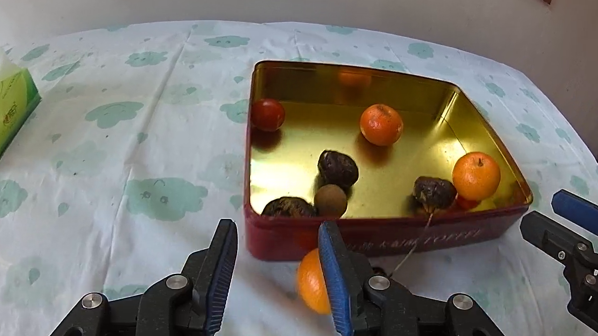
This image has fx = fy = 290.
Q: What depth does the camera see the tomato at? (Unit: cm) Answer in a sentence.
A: The depth of the tomato is 25.4 centimetres.
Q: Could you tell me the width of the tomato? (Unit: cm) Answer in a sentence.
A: The real-world width of the tomato is close to 3.2 centimetres.
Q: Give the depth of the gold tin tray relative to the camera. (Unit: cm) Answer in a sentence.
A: The distance from the camera to the gold tin tray is 22.5 centimetres.
